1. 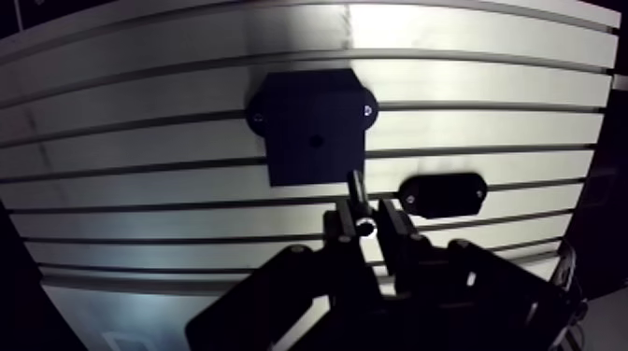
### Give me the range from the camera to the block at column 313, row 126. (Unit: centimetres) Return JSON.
{"value_cm": 25.6}

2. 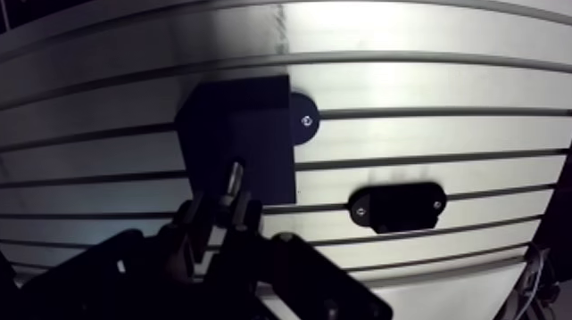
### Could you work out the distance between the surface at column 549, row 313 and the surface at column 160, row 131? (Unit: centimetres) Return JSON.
{"value_cm": 242.8}

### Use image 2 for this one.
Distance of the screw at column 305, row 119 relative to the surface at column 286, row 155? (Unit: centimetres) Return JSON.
{"value_cm": 6.3}

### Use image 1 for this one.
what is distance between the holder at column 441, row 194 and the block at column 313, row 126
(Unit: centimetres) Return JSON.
{"value_cm": 17.5}

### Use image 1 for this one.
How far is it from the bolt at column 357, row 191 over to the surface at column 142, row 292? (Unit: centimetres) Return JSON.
{"value_cm": 37.7}

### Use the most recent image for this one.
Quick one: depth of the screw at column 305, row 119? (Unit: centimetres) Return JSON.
{"value_cm": 27.6}

